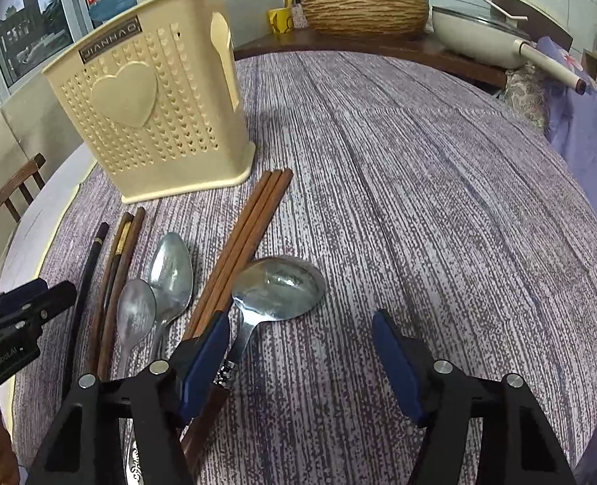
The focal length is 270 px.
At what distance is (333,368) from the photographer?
11.5cm

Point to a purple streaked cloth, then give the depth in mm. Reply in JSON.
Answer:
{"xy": [409, 181], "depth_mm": 186}

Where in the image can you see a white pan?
(473,34)

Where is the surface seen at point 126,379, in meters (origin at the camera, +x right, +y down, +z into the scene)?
(-0.055, 0.044, 0.064)

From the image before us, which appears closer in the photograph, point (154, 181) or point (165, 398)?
point (165, 398)

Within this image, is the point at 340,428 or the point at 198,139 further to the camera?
the point at 198,139

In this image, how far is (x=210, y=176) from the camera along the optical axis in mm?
200

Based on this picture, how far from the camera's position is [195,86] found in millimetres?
137

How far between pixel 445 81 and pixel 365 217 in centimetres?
34.8

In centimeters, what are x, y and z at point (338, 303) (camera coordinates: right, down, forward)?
(2.1, 3.2, 13.6)

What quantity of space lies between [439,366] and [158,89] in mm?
201

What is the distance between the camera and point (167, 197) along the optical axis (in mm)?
210

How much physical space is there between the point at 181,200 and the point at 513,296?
249mm

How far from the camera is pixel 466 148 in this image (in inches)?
8.10

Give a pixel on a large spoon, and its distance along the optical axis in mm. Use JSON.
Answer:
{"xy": [278, 286], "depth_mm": 133}

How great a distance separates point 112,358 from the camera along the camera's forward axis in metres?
0.125

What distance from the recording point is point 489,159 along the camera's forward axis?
19.5 centimetres

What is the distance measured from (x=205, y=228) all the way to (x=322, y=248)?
0.084 metres

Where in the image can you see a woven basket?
(365, 12)

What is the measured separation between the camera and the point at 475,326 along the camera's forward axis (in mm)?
114

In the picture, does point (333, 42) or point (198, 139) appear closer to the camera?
point (198, 139)
